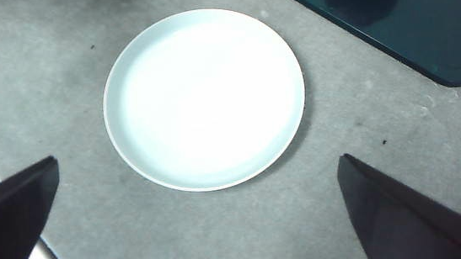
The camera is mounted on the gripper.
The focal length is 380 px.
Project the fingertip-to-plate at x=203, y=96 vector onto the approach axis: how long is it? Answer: 22.8 cm forward.
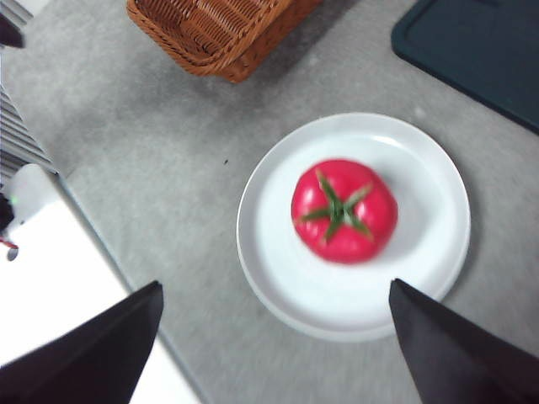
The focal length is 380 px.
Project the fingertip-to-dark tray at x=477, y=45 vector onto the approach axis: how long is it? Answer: 25.2 cm forward.
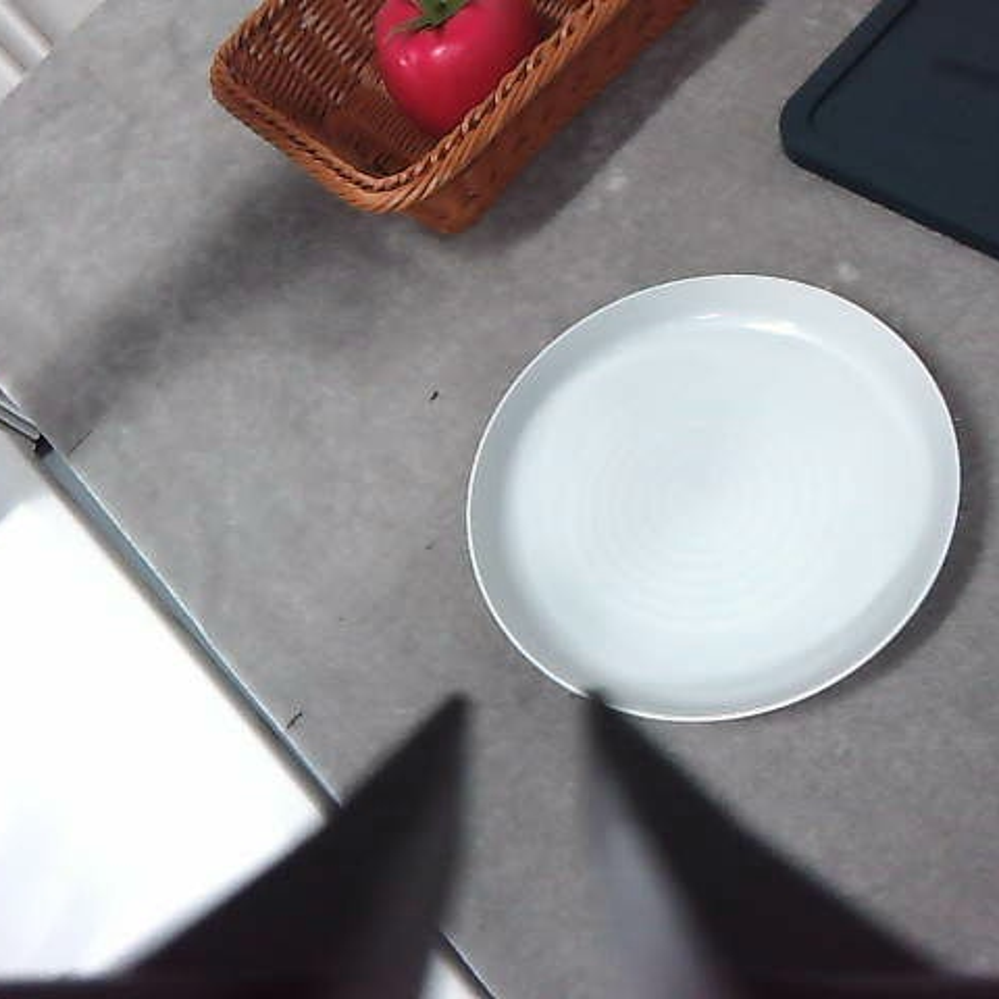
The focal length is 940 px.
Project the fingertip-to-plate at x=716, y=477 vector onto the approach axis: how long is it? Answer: 24.3 cm forward.
